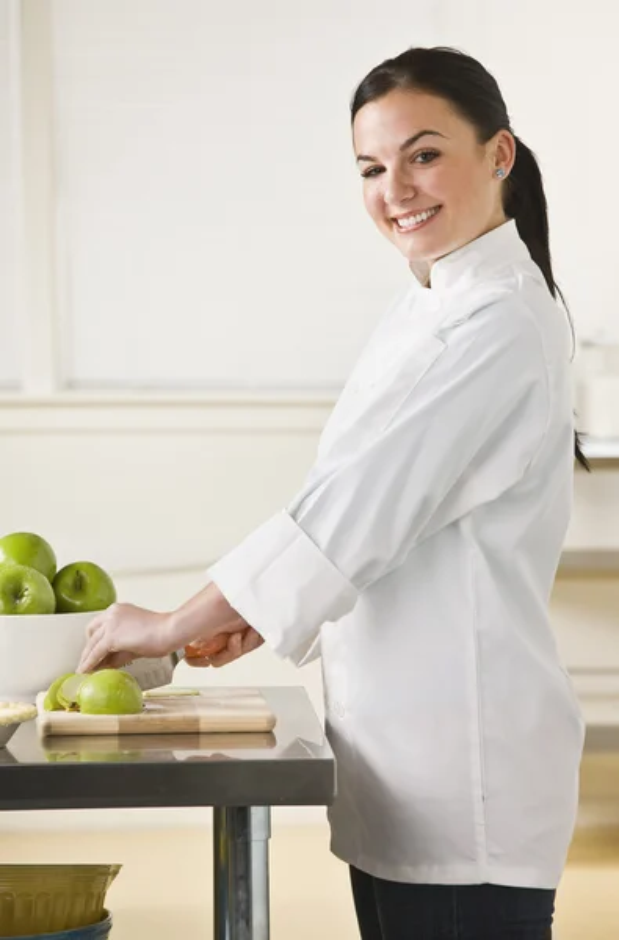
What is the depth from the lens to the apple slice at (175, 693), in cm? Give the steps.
Edge pixels: (142, 694), (200, 691)
Actual span parallel to the image plane ≈ 7.0 cm
Apparent span = √((200 − 142)² + (694 − 691)²) = 58 px
Focal length ≈ 2130 px
Depth = focal length × actual span ÷ apparent span = 2130 × 7.0 ÷ 58 = 257.1 cm
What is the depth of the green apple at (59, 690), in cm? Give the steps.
Edge pixels: (67, 673), (67, 711)
Actual span parallel to the image plane ≈ 4.3 cm
Apparent span = 711 − 673 = 38 px
Depth = focal length × actual span ÷ apparent span = 2130 × 4.3 ÷ 38 = 241.0 cm
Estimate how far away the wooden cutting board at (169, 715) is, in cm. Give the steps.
Edge pixels: (37, 715), (270, 710)
Actual span parallel to the image plane ≈ 25.4 cm
Apparent span = √((270 − 37)² + (715 − 710)²) = 233 px
Depth = focal length × actual span ÷ apparent span = 2130 × 25.4 ÷ 233 = 232.2 cm
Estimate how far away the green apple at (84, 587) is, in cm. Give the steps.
Edge pixels: (52, 587), (115, 587)
Actual span parallel to the image plane ≈ 7.6 cm
Apparent span = 115 − 52 = 63 px
Depth = focal length × actual span ÷ apparent span = 2130 × 7.6 ÷ 63 = 257.0 cm
